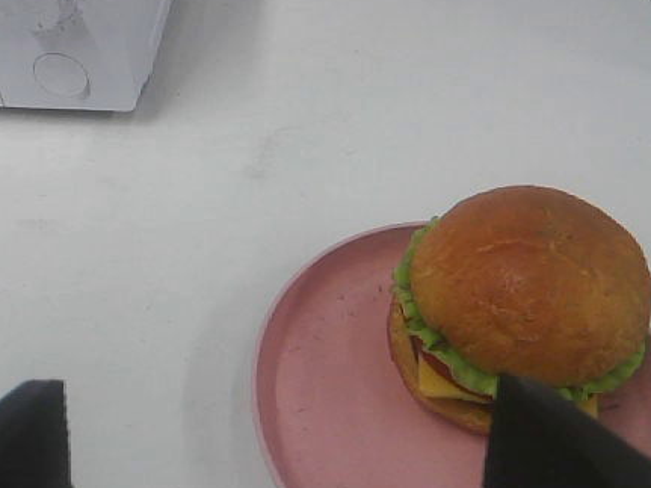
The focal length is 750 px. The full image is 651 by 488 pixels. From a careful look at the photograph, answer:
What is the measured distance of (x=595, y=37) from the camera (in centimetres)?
62.1

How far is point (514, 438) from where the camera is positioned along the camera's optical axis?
11.1 cm

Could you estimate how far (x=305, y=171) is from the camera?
507mm

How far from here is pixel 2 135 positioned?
52.0cm

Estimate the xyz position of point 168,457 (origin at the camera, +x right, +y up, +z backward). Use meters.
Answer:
(-0.078, -0.106, -0.372)

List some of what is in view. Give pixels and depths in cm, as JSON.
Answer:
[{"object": "burger", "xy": [523, 302], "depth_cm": 32.5}, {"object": "pink plate", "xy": [336, 434], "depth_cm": 38.0}]

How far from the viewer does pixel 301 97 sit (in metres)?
0.557

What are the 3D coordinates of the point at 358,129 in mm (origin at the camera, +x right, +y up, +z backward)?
(23, 82, -537)

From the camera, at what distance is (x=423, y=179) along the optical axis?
1.663ft

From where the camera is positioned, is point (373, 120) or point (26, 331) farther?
point (373, 120)

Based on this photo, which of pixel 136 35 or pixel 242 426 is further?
pixel 136 35

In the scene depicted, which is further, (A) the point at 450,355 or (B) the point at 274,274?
(B) the point at 274,274

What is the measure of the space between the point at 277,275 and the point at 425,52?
0.251m

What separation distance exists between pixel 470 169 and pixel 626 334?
0.203m

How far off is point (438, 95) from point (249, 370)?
269 millimetres

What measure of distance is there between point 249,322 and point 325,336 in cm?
4.5

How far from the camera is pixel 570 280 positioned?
1.071 ft

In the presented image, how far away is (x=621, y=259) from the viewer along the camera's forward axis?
33.6 cm
